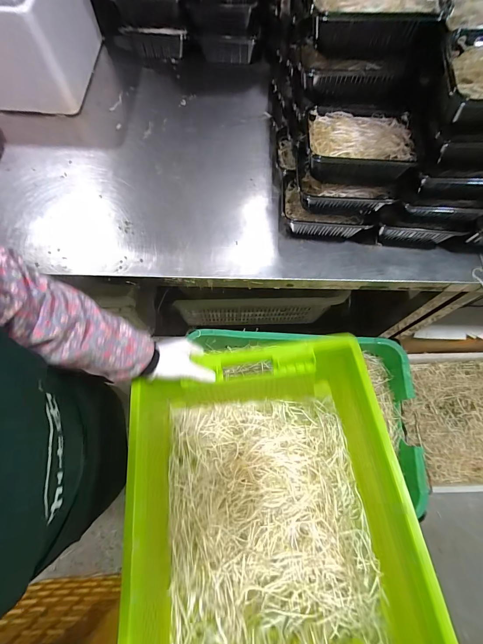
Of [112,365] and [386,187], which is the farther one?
[386,187]

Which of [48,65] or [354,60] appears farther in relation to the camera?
[48,65]

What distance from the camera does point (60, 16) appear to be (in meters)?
0.706

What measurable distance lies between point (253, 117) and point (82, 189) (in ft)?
1.515

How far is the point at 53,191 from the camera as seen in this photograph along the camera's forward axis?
0.687m

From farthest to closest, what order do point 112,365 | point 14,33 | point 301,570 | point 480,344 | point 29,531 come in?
point 480,344 → point 14,33 → point 301,570 → point 112,365 → point 29,531

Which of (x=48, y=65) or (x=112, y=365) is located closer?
(x=112, y=365)

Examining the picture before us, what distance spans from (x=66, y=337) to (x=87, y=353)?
0.033 meters

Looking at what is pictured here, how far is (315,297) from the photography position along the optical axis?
960 millimetres

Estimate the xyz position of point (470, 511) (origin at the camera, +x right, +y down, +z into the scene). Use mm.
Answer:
(893, 738, 1198)

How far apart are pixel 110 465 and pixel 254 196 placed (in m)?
0.662

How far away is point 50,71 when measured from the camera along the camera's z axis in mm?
637

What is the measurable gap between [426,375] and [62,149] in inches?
51.90

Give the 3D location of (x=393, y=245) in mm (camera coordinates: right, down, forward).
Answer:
(322, -163, 654)

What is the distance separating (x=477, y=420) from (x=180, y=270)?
1.069 meters

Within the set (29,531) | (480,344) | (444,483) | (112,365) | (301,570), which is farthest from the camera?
(480,344)

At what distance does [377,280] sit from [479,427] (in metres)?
0.768

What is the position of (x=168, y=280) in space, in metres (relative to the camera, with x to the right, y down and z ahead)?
(-0.148, -0.084, 0.619)

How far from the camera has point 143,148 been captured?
2.427 feet

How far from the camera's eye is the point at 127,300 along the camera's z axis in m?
0.885

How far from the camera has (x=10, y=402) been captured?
10.48 inches

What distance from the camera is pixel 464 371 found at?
3.629 feet

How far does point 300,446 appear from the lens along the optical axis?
61.9 cm
